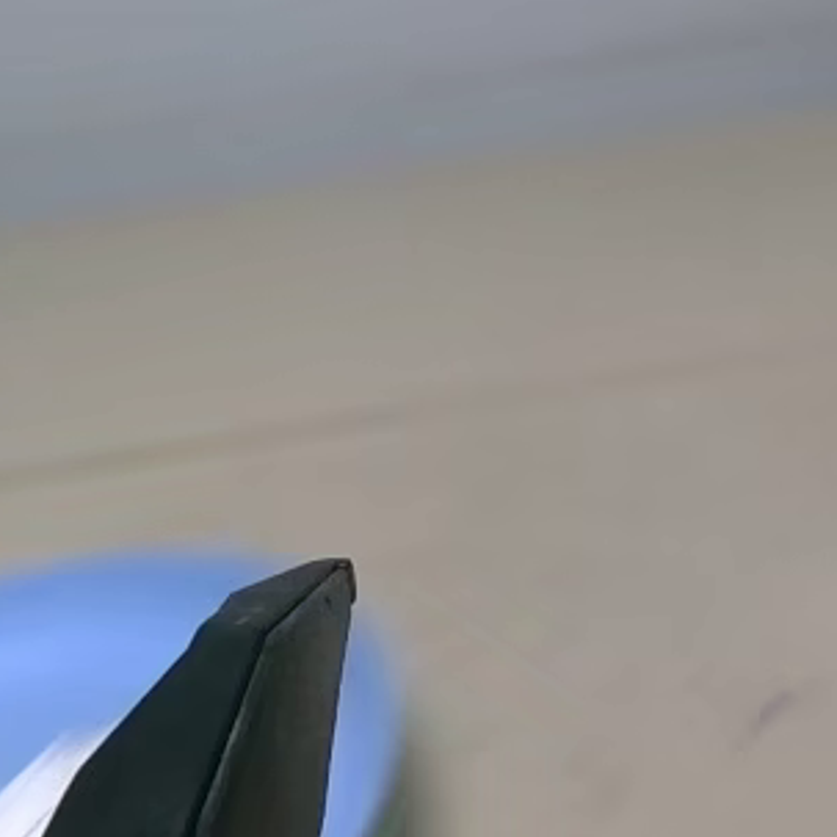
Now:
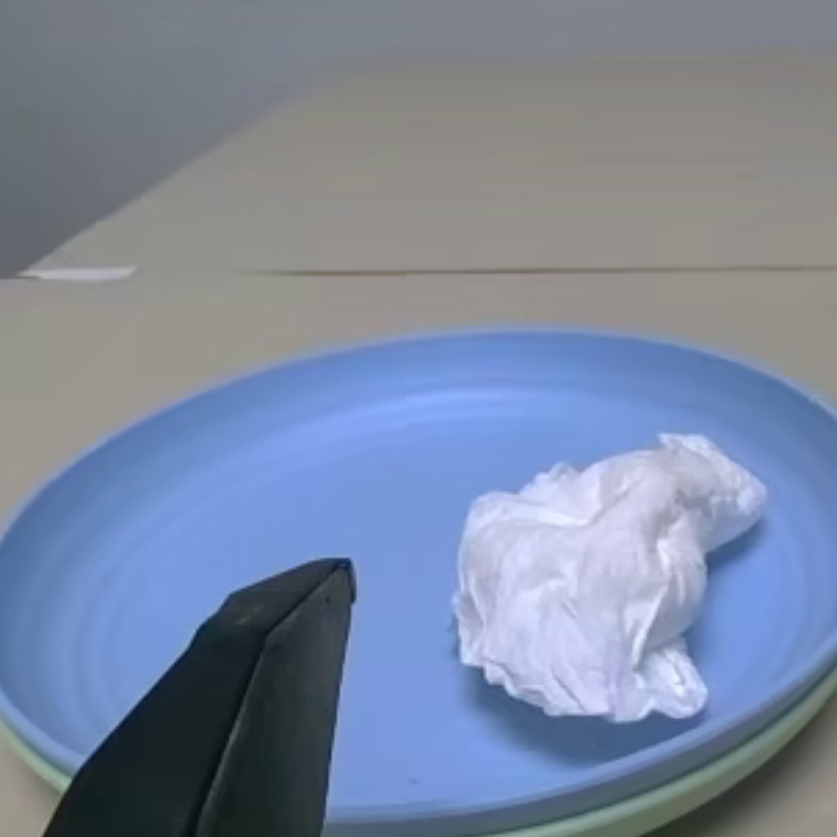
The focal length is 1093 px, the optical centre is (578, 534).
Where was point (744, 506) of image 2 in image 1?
hidden
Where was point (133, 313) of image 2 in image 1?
out of view
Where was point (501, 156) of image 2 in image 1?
[123, 323]
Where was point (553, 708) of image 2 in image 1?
out of view
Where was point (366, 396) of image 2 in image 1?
out of view
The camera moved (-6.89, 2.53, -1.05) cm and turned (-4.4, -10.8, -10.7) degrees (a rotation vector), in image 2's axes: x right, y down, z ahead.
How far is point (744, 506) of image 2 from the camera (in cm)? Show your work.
Match in image 1: hidden, so can't triangulate
Depth ≈ 25.4 cm
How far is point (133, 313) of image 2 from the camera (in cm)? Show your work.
Match in image 1: out of view, so can't triangulate
Depth ≈ 46.5 cm
